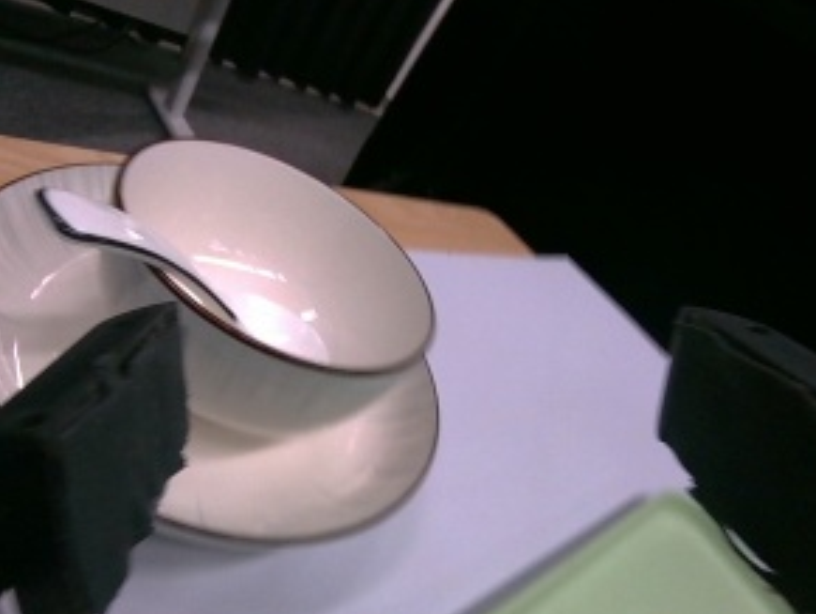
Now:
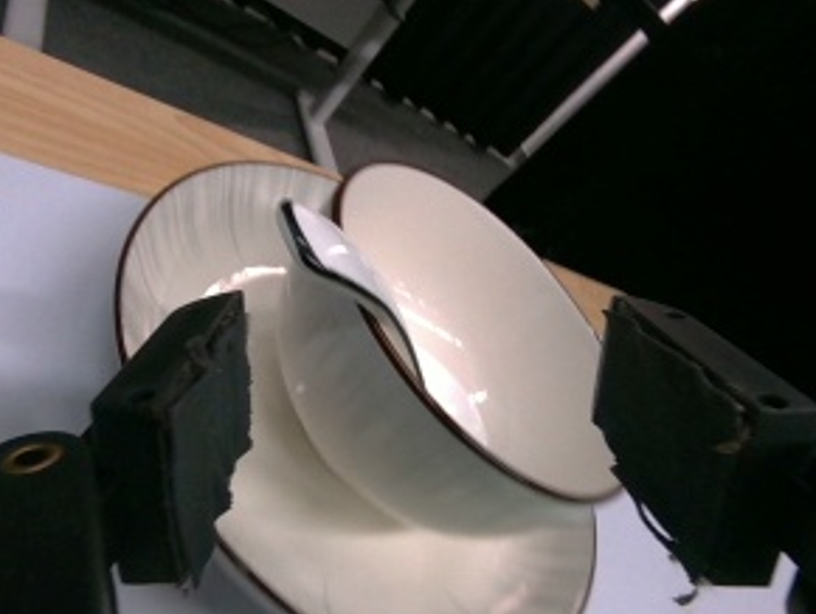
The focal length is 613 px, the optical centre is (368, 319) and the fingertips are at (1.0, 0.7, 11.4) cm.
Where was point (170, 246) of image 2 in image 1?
out of view
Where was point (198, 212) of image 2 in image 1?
[15, 222]
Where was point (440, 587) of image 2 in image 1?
[306, 478]
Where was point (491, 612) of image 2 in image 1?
[351, 487]
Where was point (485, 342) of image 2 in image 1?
[305, 271]
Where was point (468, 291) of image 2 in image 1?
[280, 233]
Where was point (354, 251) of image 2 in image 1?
[124, 217]
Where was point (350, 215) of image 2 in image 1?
[132, 191]
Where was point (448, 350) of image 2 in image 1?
[272, 286]
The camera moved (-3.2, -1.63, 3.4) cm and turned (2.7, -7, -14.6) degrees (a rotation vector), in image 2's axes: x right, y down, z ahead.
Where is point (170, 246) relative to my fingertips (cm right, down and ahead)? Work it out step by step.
Same point in image 1: out of view, so can't triangulate
Depth: about 18.3 cm
Right of the camera = (x - centre x) * depth / focal length = (170 - 368) * 18.3 / 613 = -5.9 cm
Down from the camera = (y - centre y) * depth / focal length = (246 - 319) * 18.3 / 613 = -2.2 cm
From the fingertips = (right, down, depth) - fingertips = (-5.9, -2.2, 18.3) - (1.0, 0.7, 11.4) = (-6.9, -2.9, 6.9) cm
Between the fingers? no
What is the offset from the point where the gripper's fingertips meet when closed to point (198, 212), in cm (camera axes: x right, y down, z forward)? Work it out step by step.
Same point in image 1: (15, 222)
Lens distortion: small
Without the rotation = (15, 222) rotated by (-2.7, 7, 14.6) degrees = (140, 185)
Shift in x = 140 - 198 = -58 px
Pixels from centre = 140 - 368 = -228 px
Depth = (focal length * move right - pixels from centre * move ahead) / shift = (613 * (-3.2) - (-228) * 3.4) / (-58) = (-1961.6 - (-775.2)) / (-58) = -1186.4 / (-58) = 20.5 cm
Right of the camera = (x - centre x) * depth / focal length = (198 - 368) * 20.5 / 613 = -5.7 cm
Down from the camera = (y - centre y) * depth / focal length = (212 - 319) * 20.5 / 613 = -3.6 cm
From the fingertips = (right, down, depth) - fingertips = (-5.7, -3.6, 20.5) - (1.0, 0.7, 11.4) = (-6.7, -4.3, 9.1) cm
Between the fingers? no
